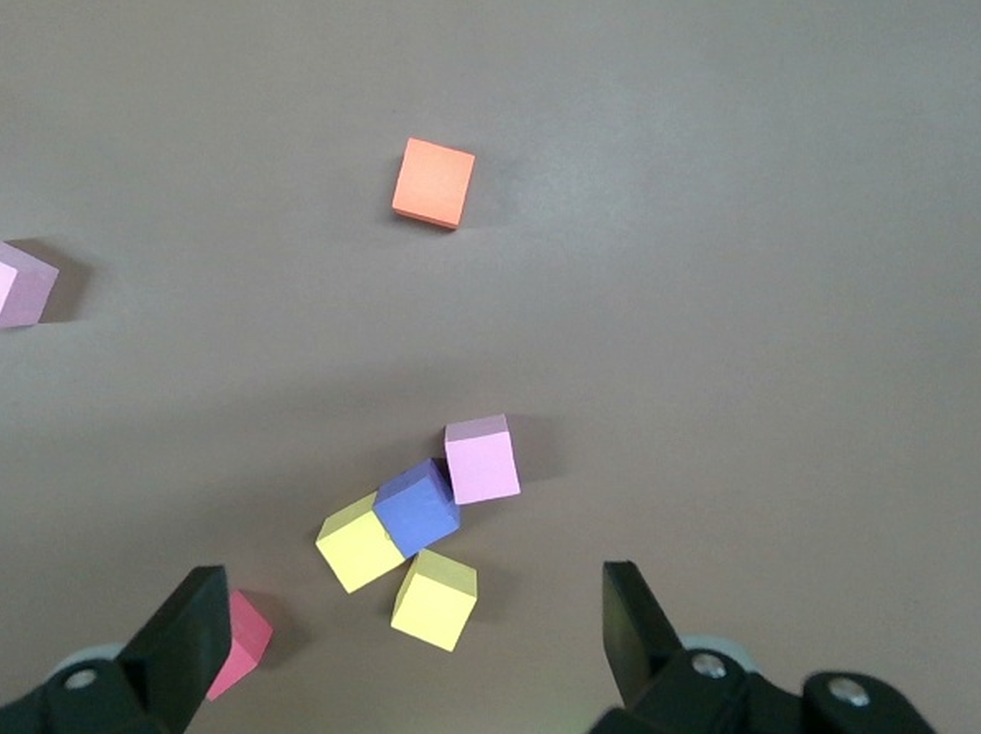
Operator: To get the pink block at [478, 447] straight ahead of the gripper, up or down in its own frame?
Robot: down
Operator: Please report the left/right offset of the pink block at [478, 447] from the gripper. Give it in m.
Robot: 0.032 meters right
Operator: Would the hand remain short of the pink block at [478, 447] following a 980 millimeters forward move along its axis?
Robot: no
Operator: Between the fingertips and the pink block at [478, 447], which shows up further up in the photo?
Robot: the pink block at [478, 447]
